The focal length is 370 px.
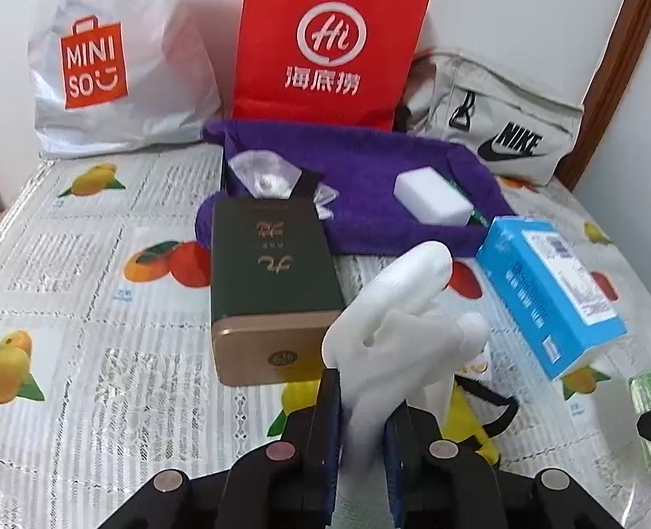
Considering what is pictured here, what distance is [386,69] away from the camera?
1.398 ft

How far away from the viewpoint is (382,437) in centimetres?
9.4

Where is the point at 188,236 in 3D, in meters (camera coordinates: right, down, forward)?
(-0.123, -0.026, 0.311)

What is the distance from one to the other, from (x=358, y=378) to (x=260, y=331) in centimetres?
9.7

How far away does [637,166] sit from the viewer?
52.6cm

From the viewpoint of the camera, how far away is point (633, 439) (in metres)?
0.22

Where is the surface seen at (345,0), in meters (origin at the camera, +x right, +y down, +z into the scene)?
(0.016, -0.319, 0.356)

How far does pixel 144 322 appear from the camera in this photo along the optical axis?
0.792 ft

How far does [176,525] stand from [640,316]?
1.812 feet

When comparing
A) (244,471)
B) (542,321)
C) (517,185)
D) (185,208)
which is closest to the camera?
(244,471)

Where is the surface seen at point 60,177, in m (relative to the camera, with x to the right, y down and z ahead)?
(-0.322, -0.110, 0.345)

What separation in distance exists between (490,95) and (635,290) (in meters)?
0.37

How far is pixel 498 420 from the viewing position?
0.752ft

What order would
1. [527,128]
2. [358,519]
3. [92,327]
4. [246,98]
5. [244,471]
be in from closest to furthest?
[244,471]
[358,519]
[92,327]
[246,98]
[527,128]

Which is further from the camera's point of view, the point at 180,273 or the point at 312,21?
the point at 312,21

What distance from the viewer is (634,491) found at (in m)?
0.18

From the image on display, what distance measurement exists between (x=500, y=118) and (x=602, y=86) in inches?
14.81

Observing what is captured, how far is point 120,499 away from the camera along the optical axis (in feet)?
0.49

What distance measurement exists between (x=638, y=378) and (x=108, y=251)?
1.395ft

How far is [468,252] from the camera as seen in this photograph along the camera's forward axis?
0.35 metres

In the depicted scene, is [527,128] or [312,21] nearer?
[312,21]

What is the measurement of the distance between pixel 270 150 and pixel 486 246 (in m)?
0.27

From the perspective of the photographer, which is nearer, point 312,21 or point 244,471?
point 244,471
